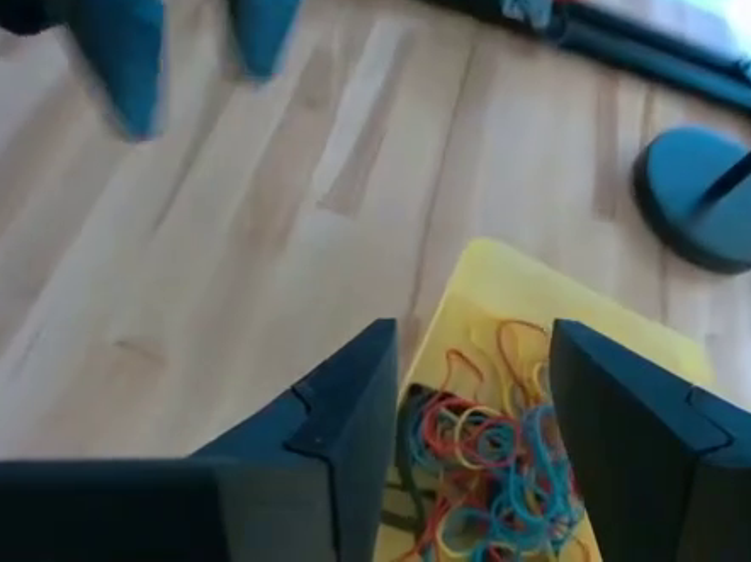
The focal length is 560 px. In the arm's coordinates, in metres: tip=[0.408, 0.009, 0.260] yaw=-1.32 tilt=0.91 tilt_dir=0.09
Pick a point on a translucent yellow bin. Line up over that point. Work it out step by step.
Translucent yellow bin: at (505, 287)
Where the gripper would land: (358, 503)
Error right in the image ≈ 0.094 m
Error up in the image ≈ 0.143 m
Image right, in the arm's axes = (cos(yaw), sin(yaw)) = (cos(-1.32), sin(-1.32)) = (0.248, -0.969)
Image up, in the arm's axes = (-sin(yaw), cos(yaw)) = (0.969, 0.248)
Move = error right × image right + error up × image up = 0.094 × (0.248, -0.969) + 0.143 × (0.969, 0.248) = (0.162, -0.056) m
Goal = tip + move = (0.408, 0.009) + (0.162, -0.056) = (0.570, -0.047) m
Length of the move = √(0.162² + (-0.056)²) = 0.171 m
Lined up before the move (within 0.02 m)? 0.171 ≥ 0.02, so no
